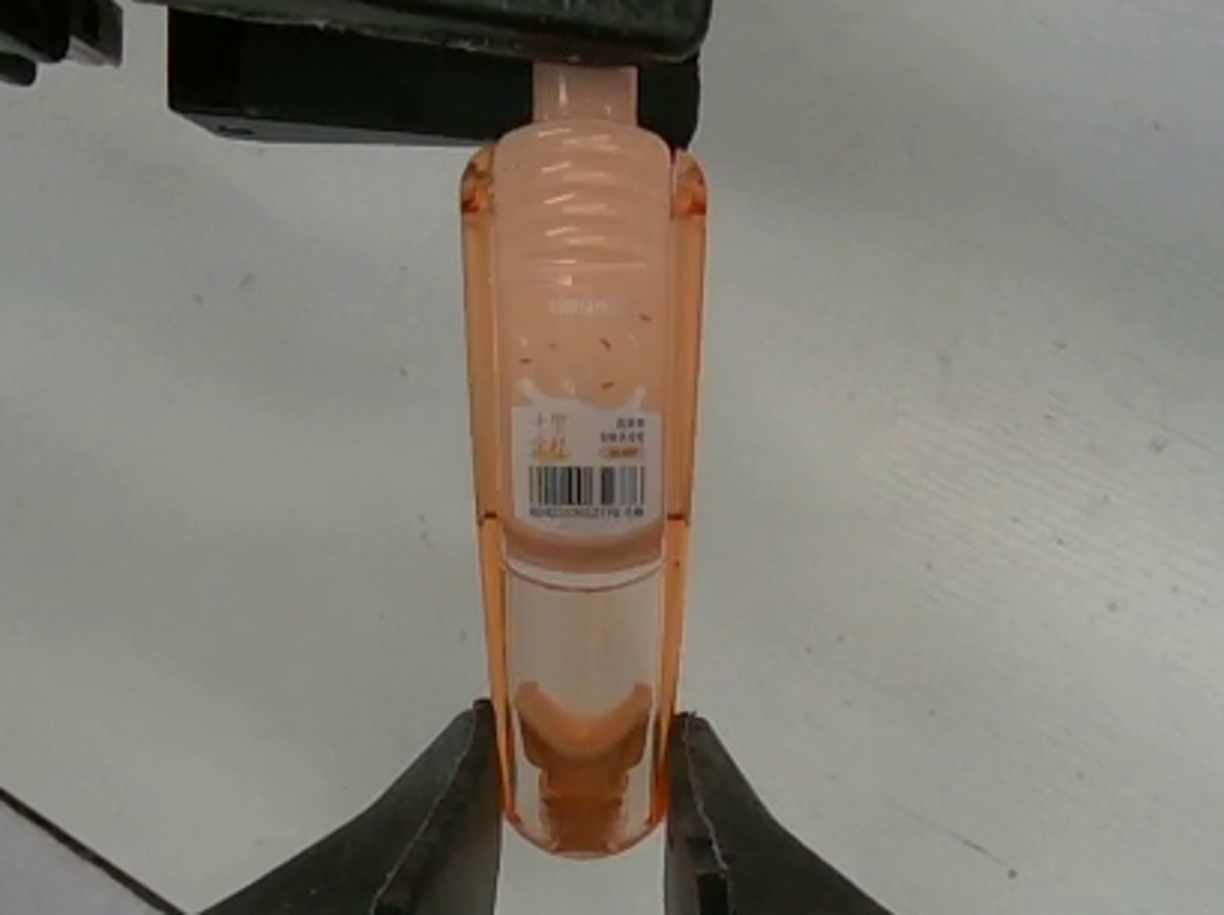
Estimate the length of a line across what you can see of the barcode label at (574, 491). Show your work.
Actual size ≈ 1.3 cm
Opposite edges: (531, 491), (644, 491)
Size in the image = 644 - 531 = 113 px
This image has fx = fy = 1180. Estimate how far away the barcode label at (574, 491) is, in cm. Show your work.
Distance from the camera = focal length · actual size / size in the image = 1180 · 1.3 / 113 = 13.6 cm
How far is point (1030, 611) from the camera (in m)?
0.344
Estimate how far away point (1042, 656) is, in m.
0.343
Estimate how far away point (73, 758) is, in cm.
41.5
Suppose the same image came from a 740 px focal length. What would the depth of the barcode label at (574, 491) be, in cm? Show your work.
Distance from the camera = focal length · actual size / size in the image = 740 · 1.3 / 113 = 8.5 cm
